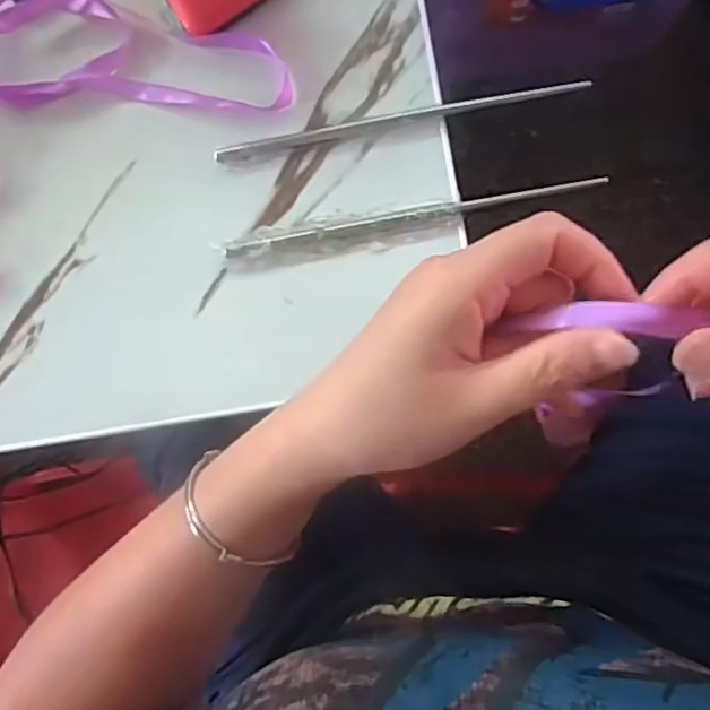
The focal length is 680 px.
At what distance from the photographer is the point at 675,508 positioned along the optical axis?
46.8 centimetres

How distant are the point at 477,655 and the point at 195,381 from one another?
7.21 inches

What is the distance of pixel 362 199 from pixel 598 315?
0.495 ft

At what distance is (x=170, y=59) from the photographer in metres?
0.35

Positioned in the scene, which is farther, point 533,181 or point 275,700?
point 533,181

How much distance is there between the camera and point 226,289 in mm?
335

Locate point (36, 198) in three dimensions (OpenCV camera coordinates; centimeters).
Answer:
(-16.5, -8.1, 35.2)

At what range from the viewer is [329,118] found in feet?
1.11

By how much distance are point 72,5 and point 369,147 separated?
17.6 cm

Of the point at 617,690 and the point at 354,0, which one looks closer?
the point at 617,690

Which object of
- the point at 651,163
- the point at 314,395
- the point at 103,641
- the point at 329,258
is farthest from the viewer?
the point at 651,163

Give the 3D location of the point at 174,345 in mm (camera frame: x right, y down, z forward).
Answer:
(-90, -5, 339)

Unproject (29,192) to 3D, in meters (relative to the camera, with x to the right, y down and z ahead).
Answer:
(-0.169, -0.085, 0.354)

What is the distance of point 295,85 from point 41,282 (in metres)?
0.16

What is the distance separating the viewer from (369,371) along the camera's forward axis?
0.760 feet

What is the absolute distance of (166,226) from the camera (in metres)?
0.34

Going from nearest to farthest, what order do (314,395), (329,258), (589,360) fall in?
(589,360) → (314,395) → (329,258)

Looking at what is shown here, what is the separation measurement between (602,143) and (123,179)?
0.86m

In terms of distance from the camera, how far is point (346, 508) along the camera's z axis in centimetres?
53.8

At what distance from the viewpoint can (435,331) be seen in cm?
21.7

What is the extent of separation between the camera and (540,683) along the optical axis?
0.23 meters

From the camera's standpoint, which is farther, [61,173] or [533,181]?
[533,181]

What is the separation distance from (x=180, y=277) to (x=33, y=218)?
0.09 m
